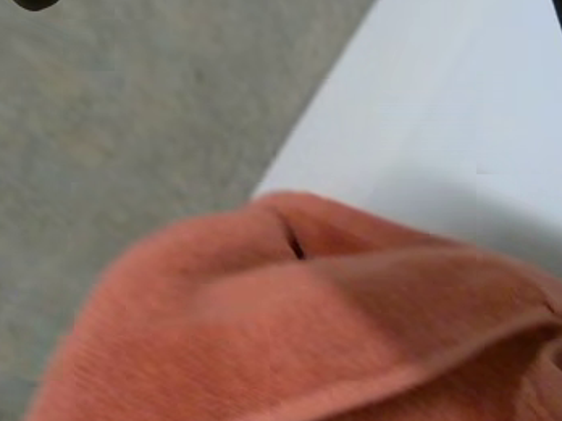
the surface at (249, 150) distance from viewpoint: 0.58 m
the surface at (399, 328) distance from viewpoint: 0.21 m
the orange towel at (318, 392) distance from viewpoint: 0.20 m
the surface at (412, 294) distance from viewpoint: 0.22 m
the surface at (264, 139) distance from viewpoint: 0.58 m
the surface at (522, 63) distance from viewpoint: 0.41 m
